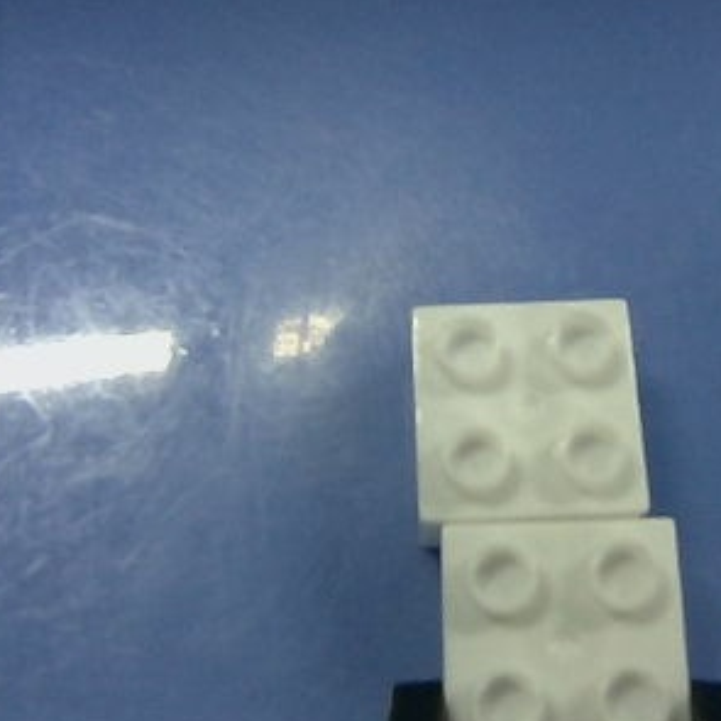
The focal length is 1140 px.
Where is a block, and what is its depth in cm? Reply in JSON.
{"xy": [565, 656], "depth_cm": 14.7}
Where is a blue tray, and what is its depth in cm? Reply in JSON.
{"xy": [120, 76], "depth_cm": 19.9}
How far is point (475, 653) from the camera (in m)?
0.147
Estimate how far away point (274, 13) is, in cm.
20.5
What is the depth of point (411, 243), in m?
0.190
